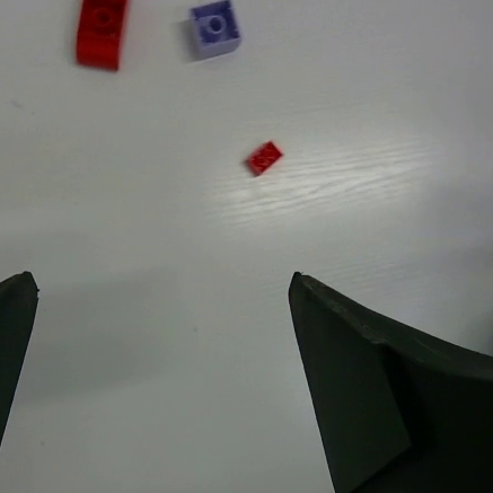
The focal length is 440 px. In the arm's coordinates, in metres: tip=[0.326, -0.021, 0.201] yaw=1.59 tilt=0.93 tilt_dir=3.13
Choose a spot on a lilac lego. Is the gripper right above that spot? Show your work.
Lilac lego: at (216, 33)
Going straight down, the gripper lands at: (162, 267)
Gap right in the image ≈ 0.039 m
Gap up in the image ≈ 0.170 m
Image right, in the arm's axes = (cos(yaw), sin(yaw)) = (cos(1.59), sin(1.59)) = (-0.019, 1.000)
Image up, in the arm's axes = (-sin(yaw), cos(yaw)) = (-1.000, -0.019)
Move = gap right × image right + gap up × image up = 0.039 × (-0.019, 1.000) + 0.170 × (-1.000, -0.019) = (-0.171, 0.036) m
New position = tip + move = (0.326, -0.021) + (-0.171, 0.036) = (0.155, 0.015) m
Length of the move = √((-0.171)² + 0.036²) = 0.175 m
Lined up (within 0.02 m)? 0.175 ≥ 0.02, so no
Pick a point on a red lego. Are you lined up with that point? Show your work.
Red lego: at (103, 18)
Going straight down, the gripper lands at: (162, 267)
Gap right in the image ≈ -0.042 m
Gap up in the image ≈ 0.183 m
Image right, in the arm's axes = (cos(yaw), sin(yaw)) = (cos(1.59), sin(1.59)) = (-0.019, 1.000)
Image up, in the arm's axes = (-sin(yaw), cos(yaw)) = (-1.000, -0.019)
Move = gap right × image right + gap up × image up = -0.042 × (-0.019, 1.000) + 0.183 × (-1.000, -0.019) = (-0.182, -0.045) m
New position = tip + move = (0.326, -0.021) + (-0.182, -0.045) = (0.144, -0.066) m
Length of the move = √((-0.182)² + (-0.045)²) = 0.187 m
Lined up (within 0.02 m)? 0.187 ≥ 0.02, so no
